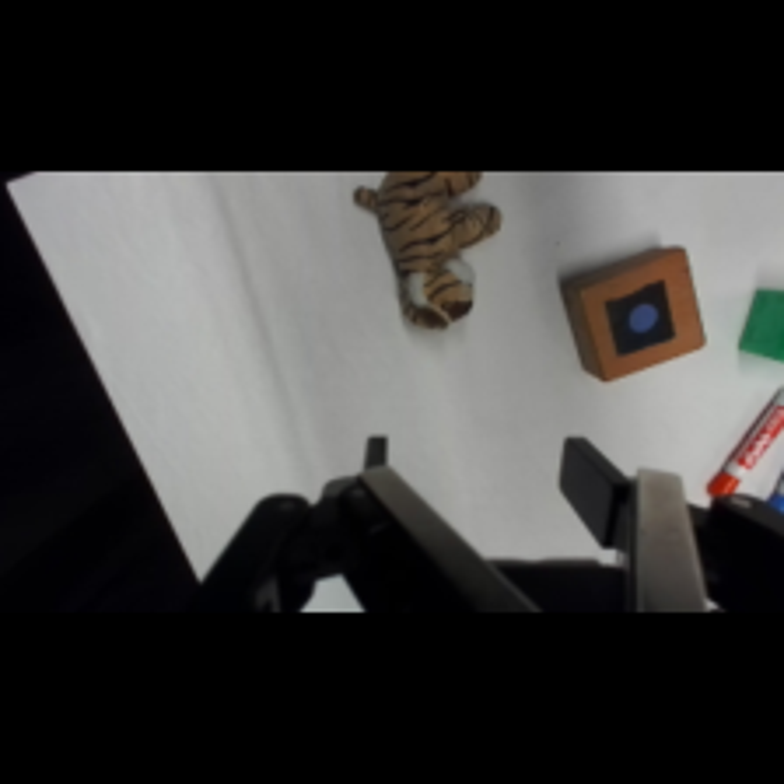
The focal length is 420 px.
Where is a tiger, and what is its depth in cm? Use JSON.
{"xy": [421, 232], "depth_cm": 31.8}
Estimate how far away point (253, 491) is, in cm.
44.8
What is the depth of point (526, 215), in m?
0.362
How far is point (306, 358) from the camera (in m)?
0.405
